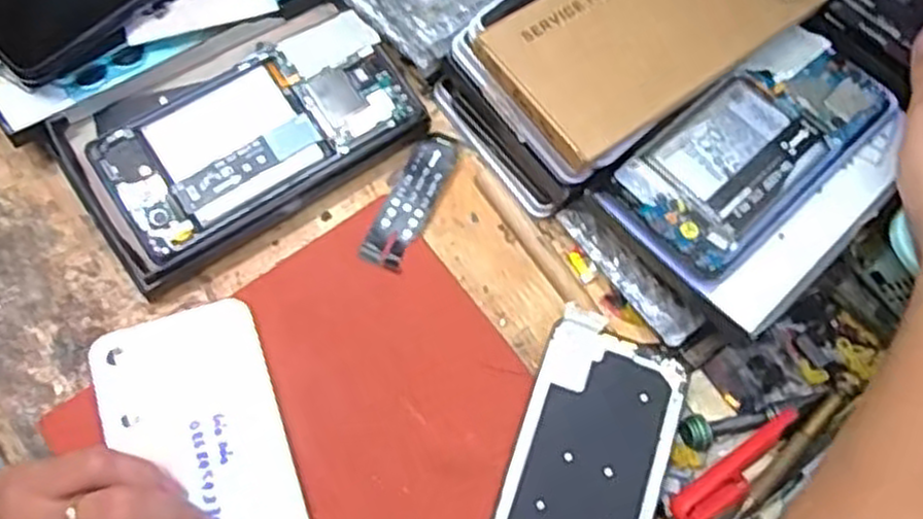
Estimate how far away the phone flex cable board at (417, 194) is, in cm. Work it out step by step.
Edge pixels: (446, 136), (379, 266)
True size: about 8.1 cm
Apparent size = sqrt((446 - 379)^2 + (266 - 136)^2) = 146 px
Focal length: about 790 px
Distance from the camera = focal length * true size / apparent size = 790 * 8.1 / 146 = 43.8 cm
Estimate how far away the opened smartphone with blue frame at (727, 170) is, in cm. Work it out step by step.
Edge pixels: (642, 239), (837, 53)
True size: about 14.0 cm
Apparent size = sqrt((837 - 642)^2 + (239 - 53)^2) = 269 px
Distance from the camera = focal length * true size / apparent size = 790 * 14.0 / 269 = 41.1 cm
